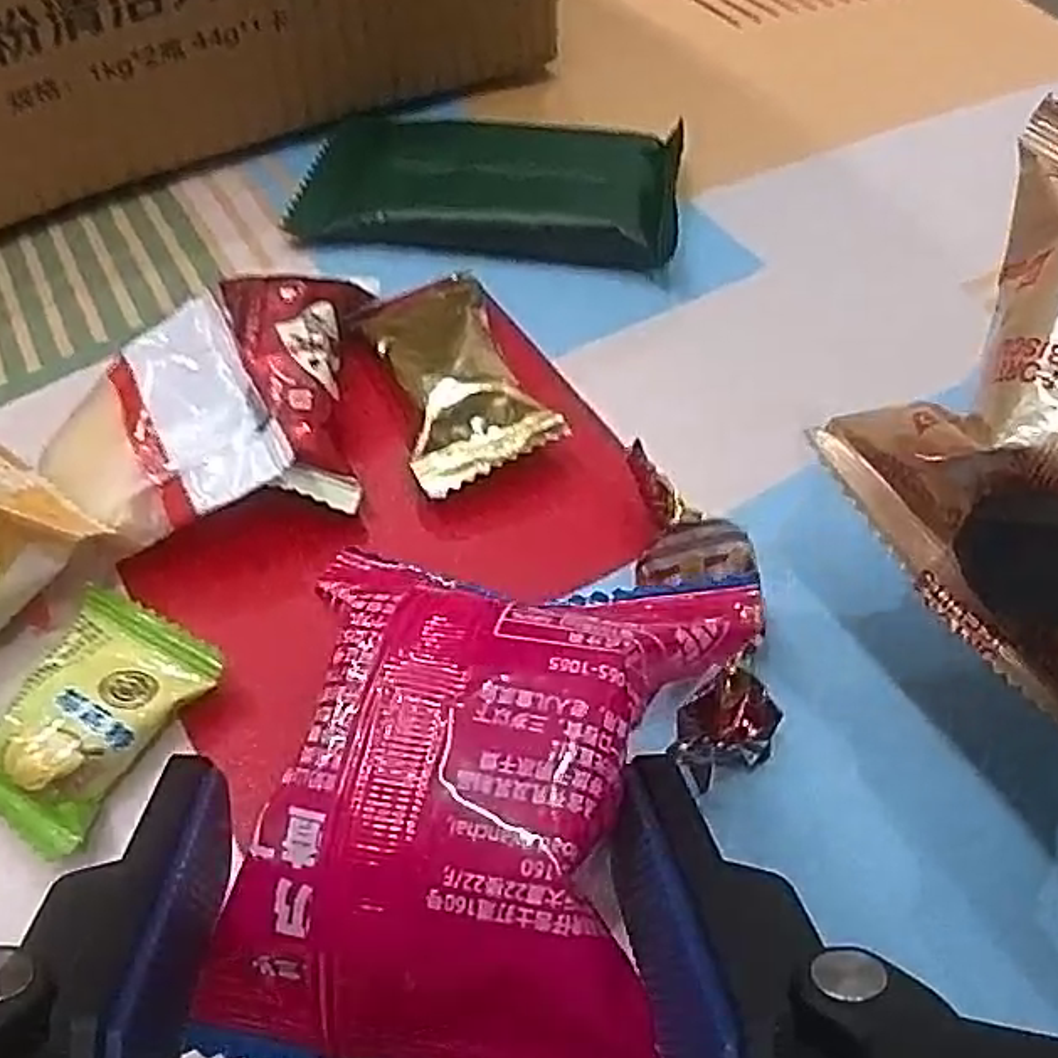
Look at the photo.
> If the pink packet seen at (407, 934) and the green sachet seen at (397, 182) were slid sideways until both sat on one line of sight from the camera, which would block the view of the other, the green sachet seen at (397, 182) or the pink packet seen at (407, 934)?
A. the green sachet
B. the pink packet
B
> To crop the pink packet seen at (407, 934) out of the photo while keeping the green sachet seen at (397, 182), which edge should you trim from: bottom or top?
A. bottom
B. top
A
